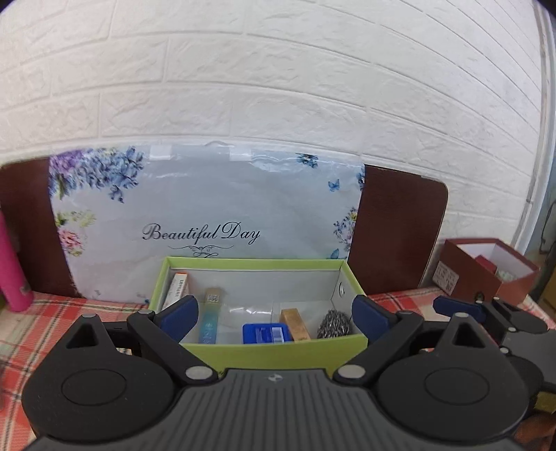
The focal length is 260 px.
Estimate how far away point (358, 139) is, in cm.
36.5
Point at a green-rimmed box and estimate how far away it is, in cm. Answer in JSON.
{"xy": [257, 288], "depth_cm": 39.9}
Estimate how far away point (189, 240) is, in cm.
35.8
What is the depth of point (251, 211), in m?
0.357
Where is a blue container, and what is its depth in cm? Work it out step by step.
Pixel: (263, 332)
Opposite edges: (242, 333), (289, 332)
Size in the image = sqrt((289 - 242)^2 + (333 - 332)^2) = 47 px
True size ≈ 5.7 cm
Depth = focal length * true size / size in the image = 260 * 5.7 / 47 = 31.5 cm
